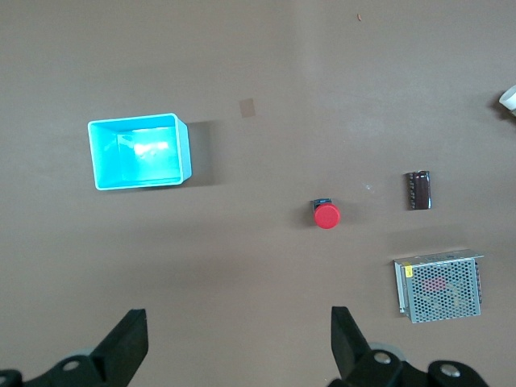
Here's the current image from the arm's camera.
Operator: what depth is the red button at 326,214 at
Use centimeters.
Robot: 46.5 centimeters
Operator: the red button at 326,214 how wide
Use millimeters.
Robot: 38 millimeters
